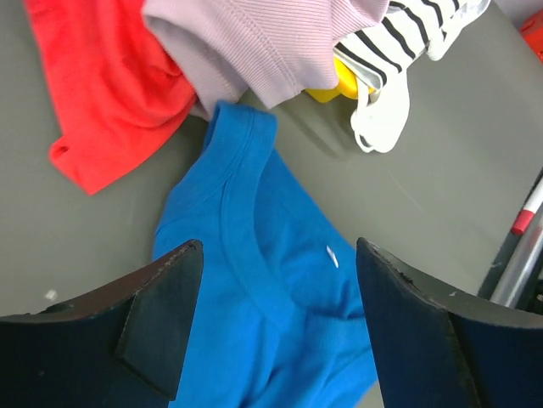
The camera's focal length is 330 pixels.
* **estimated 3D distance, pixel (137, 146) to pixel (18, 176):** 0.076 metres
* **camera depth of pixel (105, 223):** 0.229 metres
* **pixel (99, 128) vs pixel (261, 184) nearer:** pixel (99, 128)
